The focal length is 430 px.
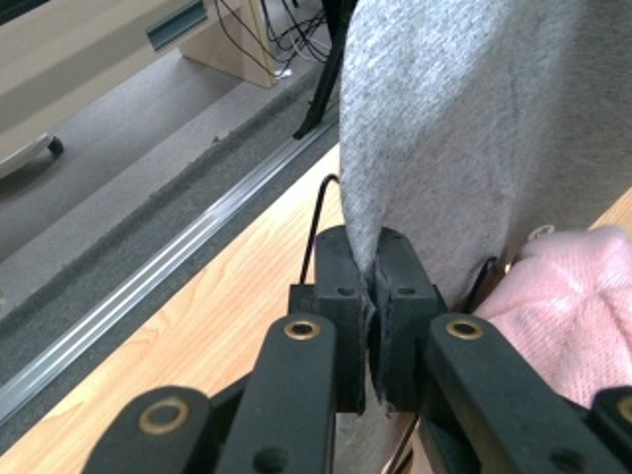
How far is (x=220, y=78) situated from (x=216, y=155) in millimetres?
474

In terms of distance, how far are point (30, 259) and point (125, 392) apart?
1.166m

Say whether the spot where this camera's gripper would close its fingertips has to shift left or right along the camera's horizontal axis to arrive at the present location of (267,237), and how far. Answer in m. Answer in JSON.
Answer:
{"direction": "left", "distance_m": 0.058}

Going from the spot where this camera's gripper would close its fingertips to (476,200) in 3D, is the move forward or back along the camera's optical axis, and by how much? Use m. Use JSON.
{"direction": "forward", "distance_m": 0.033}

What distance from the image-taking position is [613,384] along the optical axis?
5.00 inches

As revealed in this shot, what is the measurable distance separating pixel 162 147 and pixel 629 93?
1.544m

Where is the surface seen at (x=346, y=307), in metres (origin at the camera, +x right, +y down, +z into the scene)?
(0.006, 0.013, 0.080)

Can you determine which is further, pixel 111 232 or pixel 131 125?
pixel 131 125

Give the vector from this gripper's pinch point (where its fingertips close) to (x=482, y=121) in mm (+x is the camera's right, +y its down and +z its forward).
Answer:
(36, -39, 4)

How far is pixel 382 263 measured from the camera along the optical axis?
0.304 feet

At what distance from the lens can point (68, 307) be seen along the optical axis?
1.159 metres

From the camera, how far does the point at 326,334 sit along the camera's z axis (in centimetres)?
7.1

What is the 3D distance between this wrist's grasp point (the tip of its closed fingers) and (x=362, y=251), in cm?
1.9

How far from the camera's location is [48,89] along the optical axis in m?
1.085

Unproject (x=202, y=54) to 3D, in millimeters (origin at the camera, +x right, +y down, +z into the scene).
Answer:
(-472, -759, 1771)

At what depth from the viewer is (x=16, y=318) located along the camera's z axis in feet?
3.805

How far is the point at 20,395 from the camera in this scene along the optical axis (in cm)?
102.1

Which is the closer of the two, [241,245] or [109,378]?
[109,378]

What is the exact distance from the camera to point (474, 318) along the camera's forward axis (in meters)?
0.075

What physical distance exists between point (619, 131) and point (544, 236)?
0.051 metres

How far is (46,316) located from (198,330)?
1.000 metres

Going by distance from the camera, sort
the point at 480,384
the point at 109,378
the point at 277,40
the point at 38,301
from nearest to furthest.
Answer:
the point at 480,384, the point at 109,378, the point at 38,301, the point at 277,40

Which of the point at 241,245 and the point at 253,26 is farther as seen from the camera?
the point at 253,26

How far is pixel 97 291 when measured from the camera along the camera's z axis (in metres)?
1.173

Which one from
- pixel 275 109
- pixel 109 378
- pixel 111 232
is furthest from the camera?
pixel 275 109

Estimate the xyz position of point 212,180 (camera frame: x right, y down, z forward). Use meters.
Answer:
(-0.331, -0.180, 1.368)

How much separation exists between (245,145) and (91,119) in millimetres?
711
